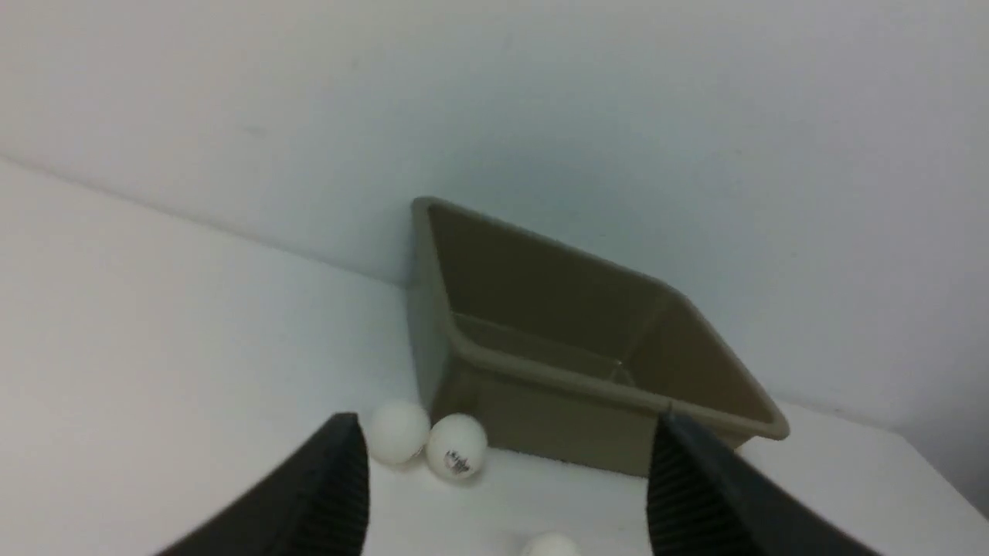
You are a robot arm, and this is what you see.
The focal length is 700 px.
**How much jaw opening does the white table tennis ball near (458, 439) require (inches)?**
1.5 in.

